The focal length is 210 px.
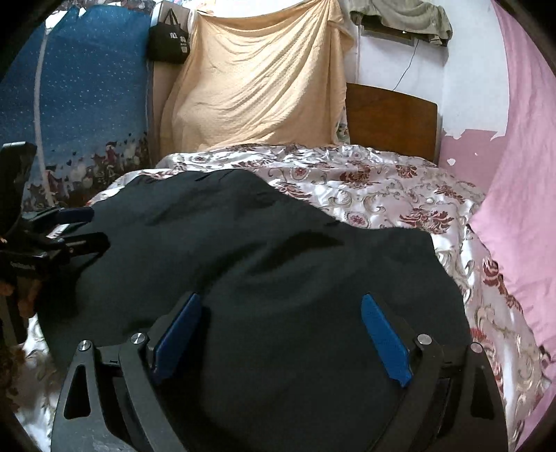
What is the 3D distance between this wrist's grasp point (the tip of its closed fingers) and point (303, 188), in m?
0.478

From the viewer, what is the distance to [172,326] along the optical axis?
0.255 feet

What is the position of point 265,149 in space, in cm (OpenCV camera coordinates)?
(-6.3, -40.3, 95.2)

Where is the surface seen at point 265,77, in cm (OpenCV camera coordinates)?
(-8.1, -98.0, 106.5)

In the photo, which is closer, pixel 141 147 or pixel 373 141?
pixel 141 147

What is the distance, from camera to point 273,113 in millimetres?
1067

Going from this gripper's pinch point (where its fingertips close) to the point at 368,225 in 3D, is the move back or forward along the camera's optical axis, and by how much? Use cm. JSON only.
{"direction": "forward", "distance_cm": 30.4}

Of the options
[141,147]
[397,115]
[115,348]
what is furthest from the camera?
[397,115]

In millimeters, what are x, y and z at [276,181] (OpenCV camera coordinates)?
(-7, -155, 605)

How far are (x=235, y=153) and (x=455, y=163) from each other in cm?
133.6

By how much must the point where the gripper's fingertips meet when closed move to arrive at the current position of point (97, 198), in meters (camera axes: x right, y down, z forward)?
(-0.514, -0.142, 0.308)

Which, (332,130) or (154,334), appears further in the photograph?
(332,130)

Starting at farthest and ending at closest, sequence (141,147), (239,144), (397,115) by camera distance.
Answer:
1. (397,115)
2. (141,147)
3. (239,144)

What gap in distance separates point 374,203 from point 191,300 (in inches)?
20.41

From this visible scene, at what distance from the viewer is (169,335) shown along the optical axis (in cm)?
7.2

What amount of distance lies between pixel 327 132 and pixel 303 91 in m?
0.354

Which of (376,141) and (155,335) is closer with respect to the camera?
(155,335)

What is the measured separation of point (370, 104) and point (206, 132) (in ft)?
3.642

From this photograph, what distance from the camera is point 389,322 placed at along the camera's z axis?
0.081 m

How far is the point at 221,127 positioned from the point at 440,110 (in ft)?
5.167

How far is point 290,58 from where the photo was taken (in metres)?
1.021

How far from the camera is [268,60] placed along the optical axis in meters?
1.056

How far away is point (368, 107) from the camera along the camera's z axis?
3.974ft

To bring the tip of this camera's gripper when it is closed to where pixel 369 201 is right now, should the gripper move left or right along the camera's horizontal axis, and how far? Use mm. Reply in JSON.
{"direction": "right", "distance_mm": 235}

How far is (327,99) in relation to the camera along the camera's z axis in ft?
4.084

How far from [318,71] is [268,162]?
932 mm

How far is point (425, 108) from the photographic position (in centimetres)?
107.3
